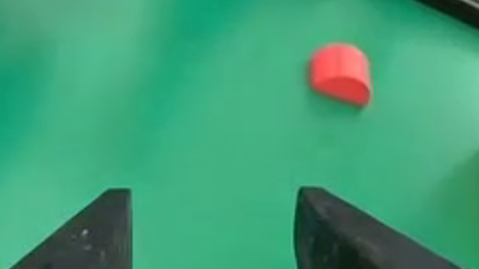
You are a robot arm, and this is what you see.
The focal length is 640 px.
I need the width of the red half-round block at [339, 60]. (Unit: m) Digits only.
0.035
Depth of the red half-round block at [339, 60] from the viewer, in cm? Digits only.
40.3
